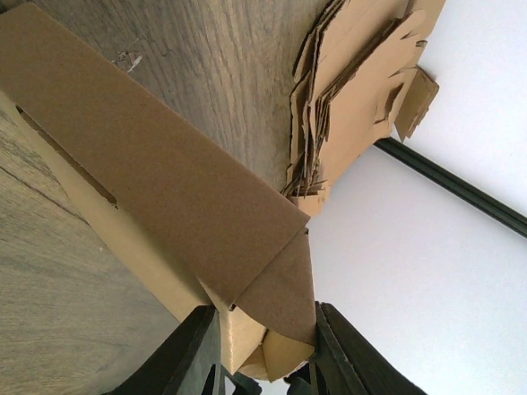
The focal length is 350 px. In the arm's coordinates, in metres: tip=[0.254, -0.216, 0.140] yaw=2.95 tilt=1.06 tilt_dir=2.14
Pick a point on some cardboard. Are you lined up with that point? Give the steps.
Cardboard: pixel (193, 223)
Where the gripper would land if lowered vertically: (263, 323)
Error right in the picture ≈ 0.006 m, ignoring height (the point only appears left of the landing spot because of the viewpoint)
Error up in the picture ≈ 0.016 m
Picture right, in the arm's axes = (cos(yaw), sin(yaw)) = (cos(2.95), sin(2.95)) = (-0.982, 0.190)
Picture up, in the arm's axes = (-sin(yaw), cos(yaw)) = (-0.190, -0.982)
Move = error right × picture right + error up × picture up = 0.006 × (-0.982, 0.190) + 0.016 × (-0.190, -0.982) = (-0.009, -0.015) m
New position = tip + move = (0.254, -0.216) + (-0.009, -0.015) = (0.245, -0.231) m
Length of the move = √((-0.009)² + (-0.015)²) = 0.017 m
Lined up (within 0.02 m)? 0.017 < 0.02, so yes
